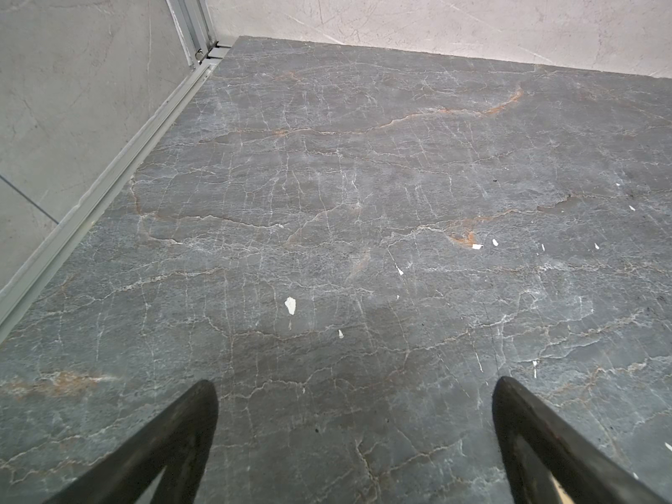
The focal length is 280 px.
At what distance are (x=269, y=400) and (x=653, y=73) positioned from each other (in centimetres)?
53.6

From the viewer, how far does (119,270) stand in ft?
0.626

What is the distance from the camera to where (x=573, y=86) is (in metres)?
0.295

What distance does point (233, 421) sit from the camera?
145 millimetres

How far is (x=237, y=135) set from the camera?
259 millimetres

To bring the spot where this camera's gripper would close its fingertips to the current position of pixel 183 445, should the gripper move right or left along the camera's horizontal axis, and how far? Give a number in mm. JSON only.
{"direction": "left", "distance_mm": 51}

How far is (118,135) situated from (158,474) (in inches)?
13.28

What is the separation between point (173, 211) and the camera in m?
0.215

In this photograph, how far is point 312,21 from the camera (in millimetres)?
361

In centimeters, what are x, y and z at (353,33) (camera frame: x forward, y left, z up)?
(36.1, -2.3, 27.0)

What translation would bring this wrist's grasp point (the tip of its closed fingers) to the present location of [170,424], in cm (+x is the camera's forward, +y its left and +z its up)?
(-1.3, 5.1, 0.2)

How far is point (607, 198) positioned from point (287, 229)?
253 millimetres

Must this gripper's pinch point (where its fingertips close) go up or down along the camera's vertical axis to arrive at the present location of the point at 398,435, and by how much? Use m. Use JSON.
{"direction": "down", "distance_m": 0.036}

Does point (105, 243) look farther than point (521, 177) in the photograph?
No

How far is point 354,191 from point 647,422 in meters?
0.207

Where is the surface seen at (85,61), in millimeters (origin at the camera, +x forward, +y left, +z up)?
(271, 232, 166)

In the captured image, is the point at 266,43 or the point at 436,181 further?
the point at 266,43

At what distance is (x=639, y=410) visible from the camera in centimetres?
13.8

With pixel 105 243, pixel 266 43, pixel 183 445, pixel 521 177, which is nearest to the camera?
pixel 183 445

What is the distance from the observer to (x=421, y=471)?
131 millimetres

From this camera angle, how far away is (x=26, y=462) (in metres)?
0.141

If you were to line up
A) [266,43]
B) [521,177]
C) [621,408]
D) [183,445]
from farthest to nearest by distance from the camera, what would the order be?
[266,43]
[521,177]
[621,408]
[183,445]

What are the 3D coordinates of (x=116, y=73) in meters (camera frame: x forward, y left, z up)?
(0.300, 0.225, 0.173)

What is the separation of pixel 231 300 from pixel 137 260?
7.1 centimetres

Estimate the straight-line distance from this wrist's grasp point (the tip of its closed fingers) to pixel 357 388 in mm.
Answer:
57

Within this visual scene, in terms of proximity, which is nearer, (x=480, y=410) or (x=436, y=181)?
(x=480, y=410)

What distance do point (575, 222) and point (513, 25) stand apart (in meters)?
0.271
